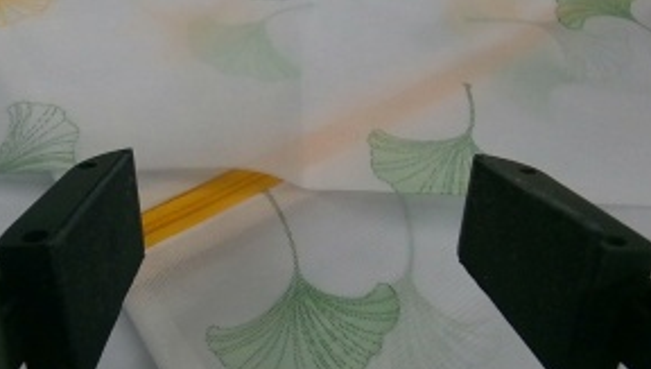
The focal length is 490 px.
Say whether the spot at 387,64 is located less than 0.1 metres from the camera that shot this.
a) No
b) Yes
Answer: a) No
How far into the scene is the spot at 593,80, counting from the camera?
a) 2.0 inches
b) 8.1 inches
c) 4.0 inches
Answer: b) 8.1 inches
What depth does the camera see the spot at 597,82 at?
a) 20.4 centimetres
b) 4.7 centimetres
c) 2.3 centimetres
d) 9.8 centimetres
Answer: a) 20.4 centimetres
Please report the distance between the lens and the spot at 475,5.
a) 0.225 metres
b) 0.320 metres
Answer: a) 0.225 metres
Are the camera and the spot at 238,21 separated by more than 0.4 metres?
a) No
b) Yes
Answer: a) No
